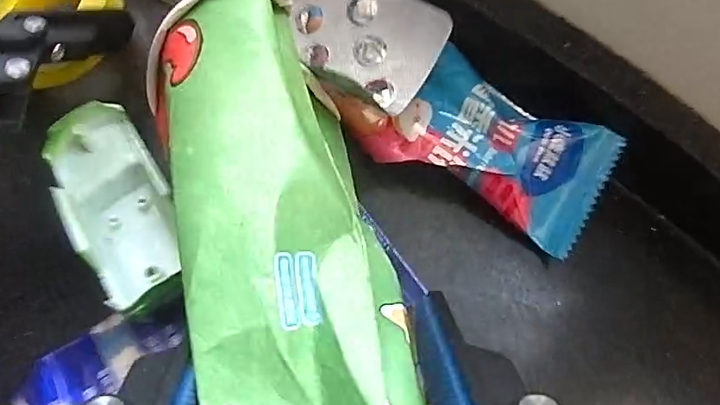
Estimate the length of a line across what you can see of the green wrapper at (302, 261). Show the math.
Real size ≈ 3.9 cm
Edges: (185, 291), (377, 243)
Apparent size = sqrt((377 - 185)^2 + (291 - 243)^2) = 198 px
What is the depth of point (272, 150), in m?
0.107
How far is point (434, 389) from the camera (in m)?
0.091
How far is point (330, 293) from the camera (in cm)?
9.6
